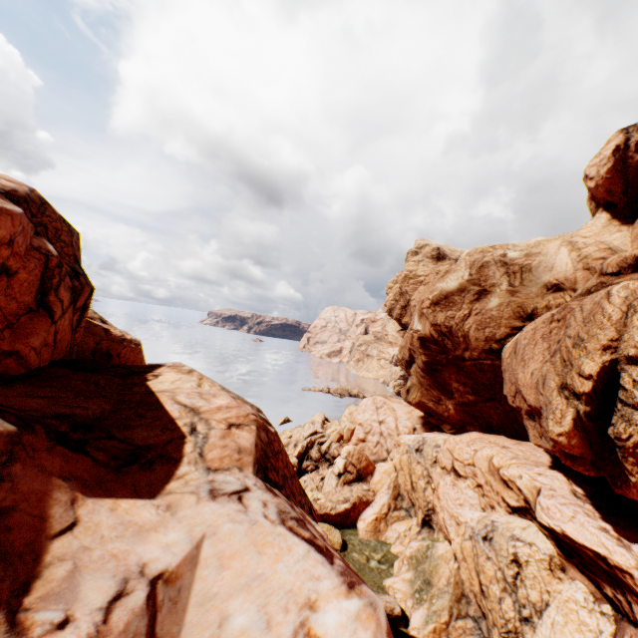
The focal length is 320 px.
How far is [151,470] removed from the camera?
29.9 feet

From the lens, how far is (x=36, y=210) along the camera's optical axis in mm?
14867

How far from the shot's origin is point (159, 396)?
1241 cm

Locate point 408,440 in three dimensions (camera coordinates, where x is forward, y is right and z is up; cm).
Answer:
(3189, 892, -1211)

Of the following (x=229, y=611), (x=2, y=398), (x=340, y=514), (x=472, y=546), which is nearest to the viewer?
(x=229, y=611)

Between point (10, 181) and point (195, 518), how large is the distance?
17.3 metres

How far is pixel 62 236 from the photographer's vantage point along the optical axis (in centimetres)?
1577

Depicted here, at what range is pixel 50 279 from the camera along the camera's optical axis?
1327 cm

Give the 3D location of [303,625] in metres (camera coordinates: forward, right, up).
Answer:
(6.64, -0.32, -6.38)

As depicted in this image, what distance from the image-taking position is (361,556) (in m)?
25.5

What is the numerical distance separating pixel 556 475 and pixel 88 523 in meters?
20.5

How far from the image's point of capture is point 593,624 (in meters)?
13.9

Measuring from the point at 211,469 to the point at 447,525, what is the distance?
19.3 metres

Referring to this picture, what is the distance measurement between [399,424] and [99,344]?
29.6 metres

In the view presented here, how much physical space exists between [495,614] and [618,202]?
907 inches

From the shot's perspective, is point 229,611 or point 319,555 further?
point 319,555

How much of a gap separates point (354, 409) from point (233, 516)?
36641 mm

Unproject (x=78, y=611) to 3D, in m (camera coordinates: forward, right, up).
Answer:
(5.37, -4.05, -4.92)

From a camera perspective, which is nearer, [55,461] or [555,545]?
[55,461]

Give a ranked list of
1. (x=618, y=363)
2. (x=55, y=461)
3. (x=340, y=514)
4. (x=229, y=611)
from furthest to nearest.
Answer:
(x=340, y=514) > (x=618, y=363) > (x=55, y=461) > (x=229, y=611)

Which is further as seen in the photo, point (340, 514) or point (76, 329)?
point (340, 514)

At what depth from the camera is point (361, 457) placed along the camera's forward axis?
34125 mm

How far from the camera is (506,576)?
16.6 m
